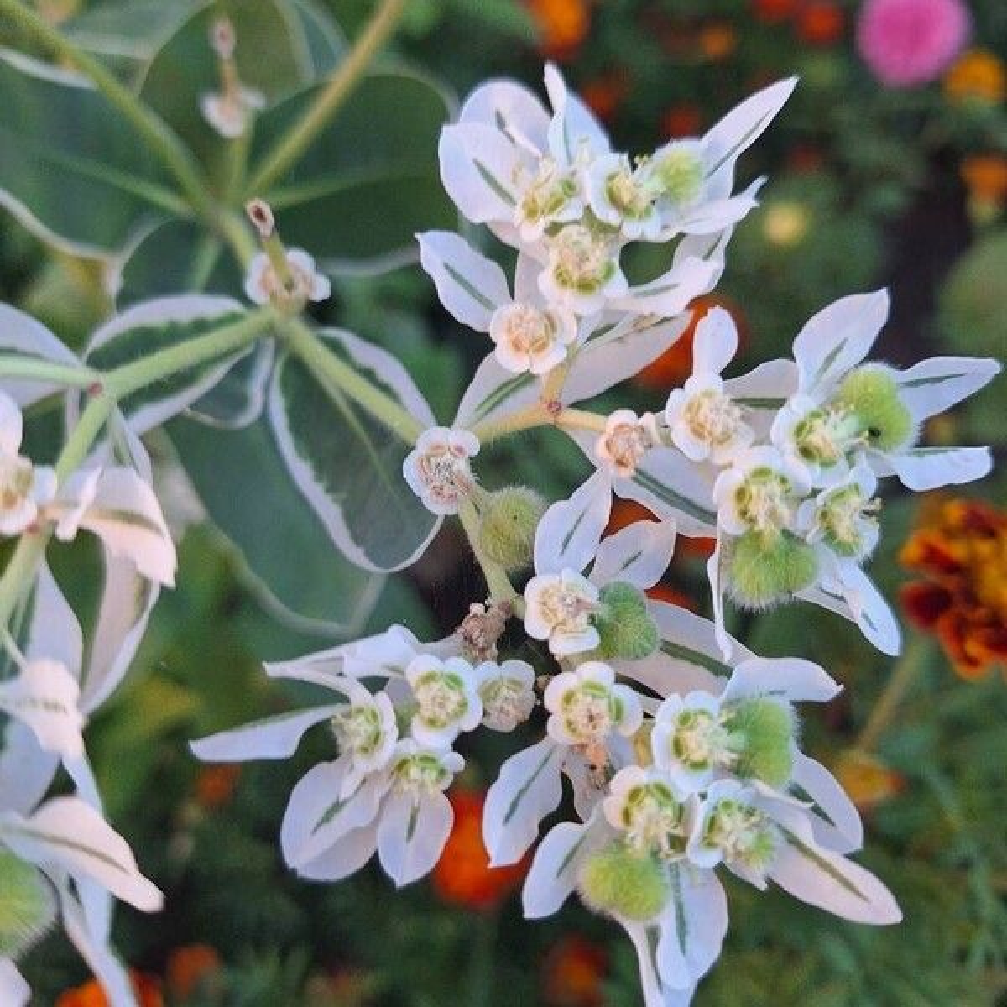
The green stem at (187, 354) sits 15 centimetres from the camera.
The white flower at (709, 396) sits 13 centimetres from the camera.
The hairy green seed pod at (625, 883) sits 13 centimetres from the camera.
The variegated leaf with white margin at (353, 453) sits 17 centimetres from the camera.
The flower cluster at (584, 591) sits 13 centimetres from the camera.
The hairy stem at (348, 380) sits 16 centimetres from the camera.
